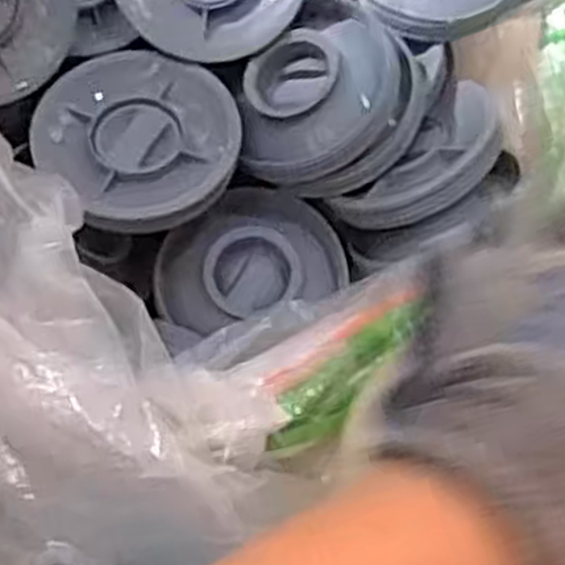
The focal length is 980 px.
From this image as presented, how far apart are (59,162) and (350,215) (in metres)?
0.209

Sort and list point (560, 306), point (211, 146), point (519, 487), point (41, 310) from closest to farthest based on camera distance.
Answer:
point (519, 487)
point (560, 306)
point (41, 310)
point (211, 146)

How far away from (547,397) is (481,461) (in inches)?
1.38

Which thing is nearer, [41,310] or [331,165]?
[41,310]

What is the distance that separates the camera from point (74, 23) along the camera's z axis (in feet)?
2.286

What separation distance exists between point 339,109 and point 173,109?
0.391 ft

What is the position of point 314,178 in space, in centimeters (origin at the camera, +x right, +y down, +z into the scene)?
(2.3, -7.5, 70.8)

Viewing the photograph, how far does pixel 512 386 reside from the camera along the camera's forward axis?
0.293 meters

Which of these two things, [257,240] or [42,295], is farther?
[257,240]

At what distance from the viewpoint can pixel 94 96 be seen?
0.672m

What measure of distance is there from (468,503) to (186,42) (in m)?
0.501

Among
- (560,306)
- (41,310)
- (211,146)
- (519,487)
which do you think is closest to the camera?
(519,487)

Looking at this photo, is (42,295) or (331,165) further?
(331,165)

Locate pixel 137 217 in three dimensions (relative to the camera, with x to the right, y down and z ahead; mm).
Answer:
(-97, -43, 657)

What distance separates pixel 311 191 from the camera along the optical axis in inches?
28.00

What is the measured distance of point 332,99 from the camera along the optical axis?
0.704 metres

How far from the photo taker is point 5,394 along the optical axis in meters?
0.513

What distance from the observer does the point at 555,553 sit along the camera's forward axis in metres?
0.264

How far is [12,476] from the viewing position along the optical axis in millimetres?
492

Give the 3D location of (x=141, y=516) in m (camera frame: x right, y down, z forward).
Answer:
(-0.077, 0.128, 0.529)

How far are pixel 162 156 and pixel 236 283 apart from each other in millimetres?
109

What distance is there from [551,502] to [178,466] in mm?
256

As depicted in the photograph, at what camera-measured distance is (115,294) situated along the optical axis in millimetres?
527
